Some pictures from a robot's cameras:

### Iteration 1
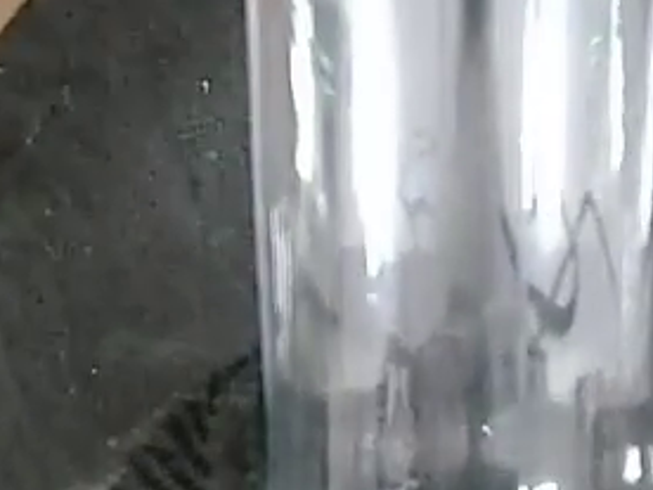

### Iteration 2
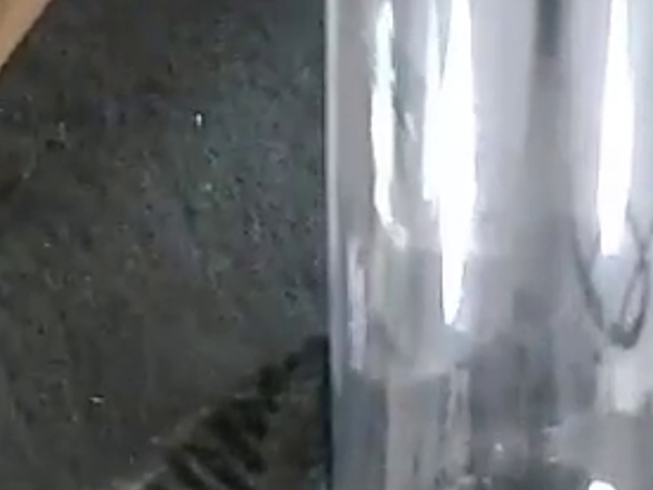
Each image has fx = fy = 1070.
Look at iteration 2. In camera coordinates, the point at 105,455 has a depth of 22 centimeters.
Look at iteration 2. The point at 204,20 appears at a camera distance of 17 centimeters.
